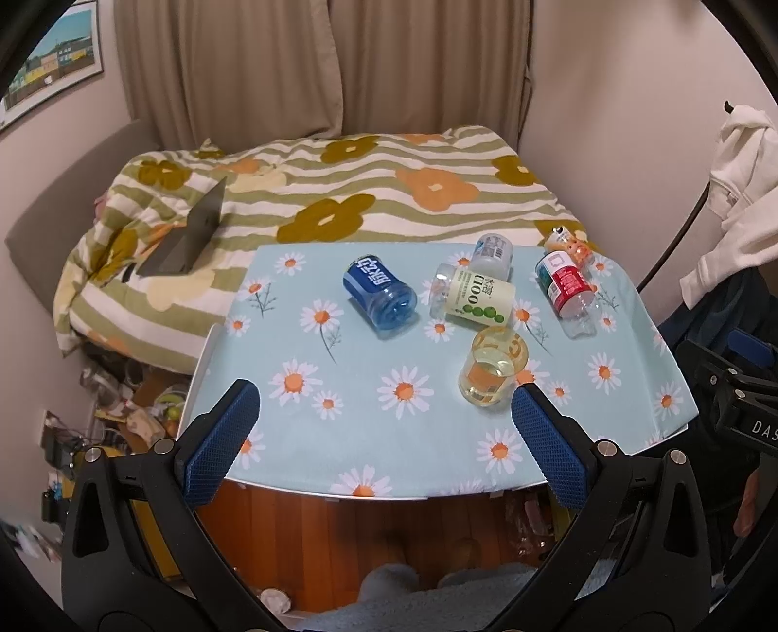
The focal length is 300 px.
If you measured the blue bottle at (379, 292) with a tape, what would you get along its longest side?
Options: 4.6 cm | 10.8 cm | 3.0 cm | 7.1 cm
10.8 cm
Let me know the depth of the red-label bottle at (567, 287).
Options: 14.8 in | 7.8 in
14.8 in
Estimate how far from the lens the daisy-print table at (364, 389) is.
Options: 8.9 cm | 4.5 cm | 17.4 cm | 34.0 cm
34.0 cm
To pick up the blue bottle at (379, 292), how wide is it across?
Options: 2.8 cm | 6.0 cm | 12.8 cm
6.0 cm
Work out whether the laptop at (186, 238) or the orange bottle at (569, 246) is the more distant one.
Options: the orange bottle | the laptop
the laptop
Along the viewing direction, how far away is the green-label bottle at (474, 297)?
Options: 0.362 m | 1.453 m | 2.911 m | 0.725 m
0.362 m
